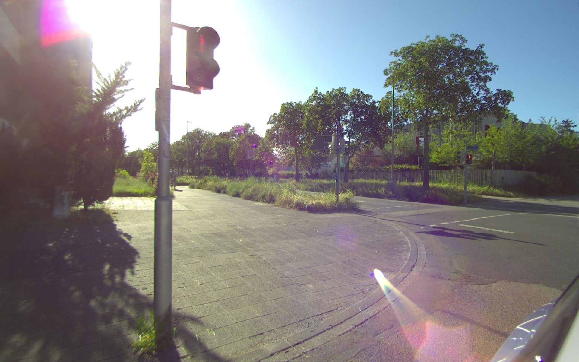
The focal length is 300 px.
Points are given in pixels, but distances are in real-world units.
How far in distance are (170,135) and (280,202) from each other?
10720 millimetres

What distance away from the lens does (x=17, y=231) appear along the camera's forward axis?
20.9 ft

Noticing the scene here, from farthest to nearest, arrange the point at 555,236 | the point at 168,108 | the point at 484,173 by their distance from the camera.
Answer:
the point at 484,173 > the point at 555,236 > the point at 168,108

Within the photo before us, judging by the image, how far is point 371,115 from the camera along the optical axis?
26560mm

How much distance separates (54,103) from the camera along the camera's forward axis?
859 centimetres

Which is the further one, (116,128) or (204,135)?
(204,135)

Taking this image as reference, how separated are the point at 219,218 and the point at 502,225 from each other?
8.50 m

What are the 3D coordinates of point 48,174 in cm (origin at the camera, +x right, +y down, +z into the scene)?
(-661, -8, 834)

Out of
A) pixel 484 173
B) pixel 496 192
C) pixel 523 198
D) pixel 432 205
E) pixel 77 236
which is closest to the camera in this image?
pixel 77 236

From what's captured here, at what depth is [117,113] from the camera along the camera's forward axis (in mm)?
8523

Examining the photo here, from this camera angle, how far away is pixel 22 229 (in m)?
6.62

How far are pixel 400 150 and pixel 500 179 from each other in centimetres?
1317

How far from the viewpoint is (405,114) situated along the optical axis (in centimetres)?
2252

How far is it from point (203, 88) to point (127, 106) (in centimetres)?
671

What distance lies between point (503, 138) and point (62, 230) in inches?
1391

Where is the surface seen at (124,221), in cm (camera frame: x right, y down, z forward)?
(-424, 111, 790)

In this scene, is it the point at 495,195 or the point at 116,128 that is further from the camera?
the point at 495,195

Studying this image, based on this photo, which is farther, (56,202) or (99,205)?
(99,205)

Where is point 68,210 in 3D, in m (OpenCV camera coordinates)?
(-5.59, 0.82, 7.69)

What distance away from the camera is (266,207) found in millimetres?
12037

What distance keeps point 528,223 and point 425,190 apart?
10125 millimetres

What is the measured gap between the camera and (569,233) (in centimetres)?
775

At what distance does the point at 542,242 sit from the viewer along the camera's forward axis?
6.73m
